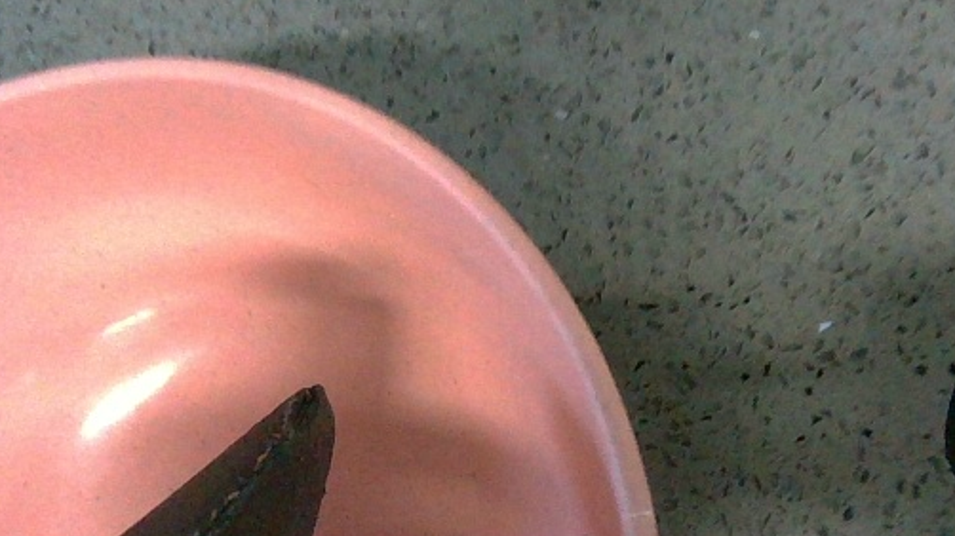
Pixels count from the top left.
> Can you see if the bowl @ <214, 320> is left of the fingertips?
yes
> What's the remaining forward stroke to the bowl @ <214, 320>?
39 mm
